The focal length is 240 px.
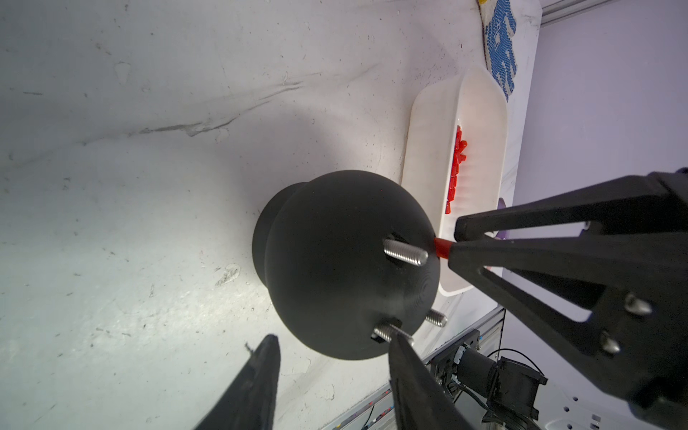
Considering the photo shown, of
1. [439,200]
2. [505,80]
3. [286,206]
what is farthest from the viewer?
[505,80]

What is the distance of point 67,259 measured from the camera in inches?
4.95

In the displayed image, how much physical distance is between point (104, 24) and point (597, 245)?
24.3 centimetres

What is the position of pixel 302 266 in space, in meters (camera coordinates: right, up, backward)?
(-0.018, -0.026, -0.123)

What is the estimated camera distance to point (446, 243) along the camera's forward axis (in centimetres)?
14.0

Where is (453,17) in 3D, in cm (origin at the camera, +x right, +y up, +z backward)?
(16.0, 25.5, -33.7)

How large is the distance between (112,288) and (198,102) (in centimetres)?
11.6

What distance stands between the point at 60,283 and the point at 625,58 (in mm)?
944

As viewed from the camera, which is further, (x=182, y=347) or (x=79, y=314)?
(x=182, y=347)

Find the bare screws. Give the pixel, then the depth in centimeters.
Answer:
(406, 253), 11.4 centimeters

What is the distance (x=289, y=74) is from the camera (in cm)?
19.2

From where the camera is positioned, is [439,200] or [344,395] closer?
[439,200]

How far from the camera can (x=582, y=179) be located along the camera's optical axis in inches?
22.70

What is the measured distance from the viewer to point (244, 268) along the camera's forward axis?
18.7 centimetres

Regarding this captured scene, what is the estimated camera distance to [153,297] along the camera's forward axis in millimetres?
152

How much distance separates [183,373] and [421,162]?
0.28 metres

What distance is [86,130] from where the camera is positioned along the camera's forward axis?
12.5 cm

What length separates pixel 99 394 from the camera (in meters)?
0.14
